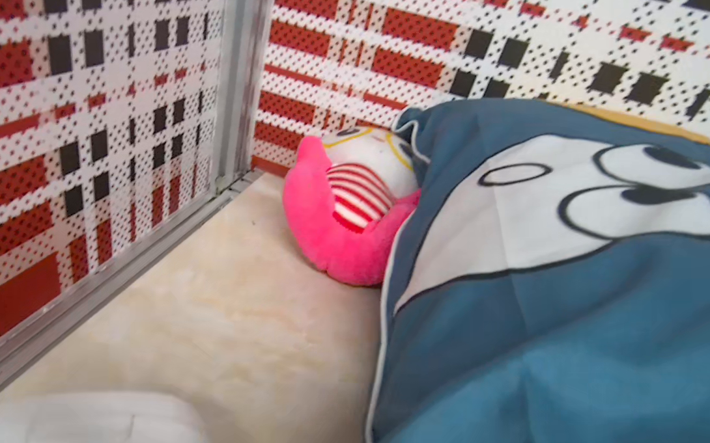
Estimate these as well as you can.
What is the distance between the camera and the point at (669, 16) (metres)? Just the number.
0.438
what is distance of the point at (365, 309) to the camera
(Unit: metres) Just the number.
0.359
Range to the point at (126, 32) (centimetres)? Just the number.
32.0
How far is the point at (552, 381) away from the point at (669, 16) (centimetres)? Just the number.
39.4
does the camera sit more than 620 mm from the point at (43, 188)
No.
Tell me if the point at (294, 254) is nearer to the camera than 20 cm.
No.
